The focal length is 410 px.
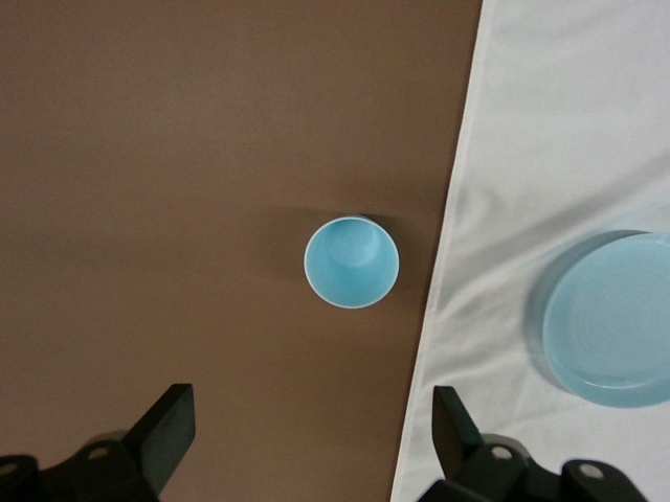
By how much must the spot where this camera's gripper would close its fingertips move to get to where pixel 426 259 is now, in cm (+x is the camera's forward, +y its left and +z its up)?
(24.8, -10.0, 5.8)

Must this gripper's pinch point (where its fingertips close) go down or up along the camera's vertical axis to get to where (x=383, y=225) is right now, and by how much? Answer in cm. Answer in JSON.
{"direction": "up", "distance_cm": 9.2}

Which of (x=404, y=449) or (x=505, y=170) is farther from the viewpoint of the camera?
(x=404, y=449)

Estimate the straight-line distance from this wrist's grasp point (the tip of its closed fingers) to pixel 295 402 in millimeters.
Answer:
315

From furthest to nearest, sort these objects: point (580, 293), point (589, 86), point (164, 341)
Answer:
1. point (164, 341)
2. point (580, 293)
3. point (589, 86)

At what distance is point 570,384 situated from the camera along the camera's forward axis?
0.429m

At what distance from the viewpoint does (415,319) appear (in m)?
0.428

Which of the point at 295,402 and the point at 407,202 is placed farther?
the point at 295,402

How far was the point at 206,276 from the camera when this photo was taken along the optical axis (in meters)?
0.427

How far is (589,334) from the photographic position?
0.418 metres

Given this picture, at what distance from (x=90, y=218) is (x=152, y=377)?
0.188 metres

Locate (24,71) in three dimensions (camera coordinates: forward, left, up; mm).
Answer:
(384, 299, 175)

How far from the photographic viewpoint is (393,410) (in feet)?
1.495

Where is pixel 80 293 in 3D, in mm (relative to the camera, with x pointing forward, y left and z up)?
(438, 281, -41)

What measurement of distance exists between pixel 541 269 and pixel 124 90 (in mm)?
445

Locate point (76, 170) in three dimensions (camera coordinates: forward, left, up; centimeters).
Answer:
(40.5, 26.3, 8.5)

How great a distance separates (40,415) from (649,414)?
698 millimetres

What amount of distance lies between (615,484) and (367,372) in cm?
36.4

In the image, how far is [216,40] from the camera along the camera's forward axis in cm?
36.9

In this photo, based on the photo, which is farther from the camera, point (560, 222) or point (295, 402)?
point (295, 402)

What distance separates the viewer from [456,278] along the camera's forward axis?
41.5 centimetres

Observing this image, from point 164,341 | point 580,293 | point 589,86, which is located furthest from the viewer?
point 164,341

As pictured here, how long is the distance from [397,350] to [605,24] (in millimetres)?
360

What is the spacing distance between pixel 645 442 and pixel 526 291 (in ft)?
0.763

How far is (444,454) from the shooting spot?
0.436 feet

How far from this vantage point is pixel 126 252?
0.424 meters

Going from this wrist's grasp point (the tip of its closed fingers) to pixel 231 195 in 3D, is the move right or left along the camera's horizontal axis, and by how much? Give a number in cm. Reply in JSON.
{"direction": "left", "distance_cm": 9.6}
